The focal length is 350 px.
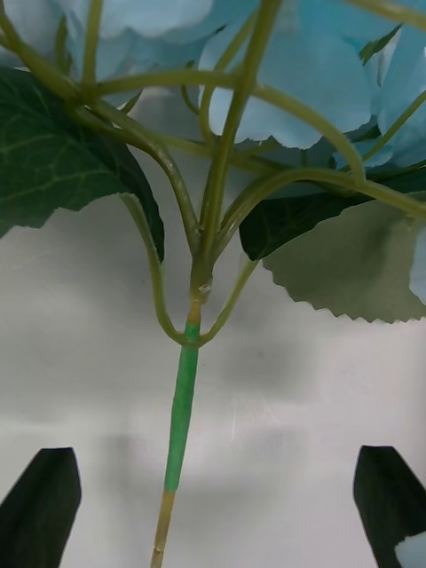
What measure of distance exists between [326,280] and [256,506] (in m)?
0.088

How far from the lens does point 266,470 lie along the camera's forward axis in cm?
12.7

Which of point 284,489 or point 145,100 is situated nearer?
point 145,100

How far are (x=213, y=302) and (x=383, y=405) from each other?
73mm

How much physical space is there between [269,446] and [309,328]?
1.80 inches

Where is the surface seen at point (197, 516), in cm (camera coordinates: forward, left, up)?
(12.9, 0.4, -8.6)

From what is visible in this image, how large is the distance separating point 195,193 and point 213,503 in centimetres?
11.1

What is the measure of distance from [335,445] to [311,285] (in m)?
0.061

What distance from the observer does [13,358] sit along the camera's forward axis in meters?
0.114

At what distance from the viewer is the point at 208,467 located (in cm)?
12.5

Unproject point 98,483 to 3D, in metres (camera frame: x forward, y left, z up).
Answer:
(0.124, 0.040, -0.071)

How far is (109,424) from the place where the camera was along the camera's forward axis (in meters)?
0.120

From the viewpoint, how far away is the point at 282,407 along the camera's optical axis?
0.122m

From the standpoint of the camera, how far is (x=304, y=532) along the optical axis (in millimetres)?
132

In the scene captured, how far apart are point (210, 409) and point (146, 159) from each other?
0.279 feet

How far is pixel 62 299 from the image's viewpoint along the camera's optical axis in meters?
0.111

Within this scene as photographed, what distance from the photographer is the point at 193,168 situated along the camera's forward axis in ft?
0.346

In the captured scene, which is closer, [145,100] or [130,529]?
[145,100]

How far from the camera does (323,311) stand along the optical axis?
0.382 feet

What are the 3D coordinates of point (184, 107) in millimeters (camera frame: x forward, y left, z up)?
(102, 7, 52)
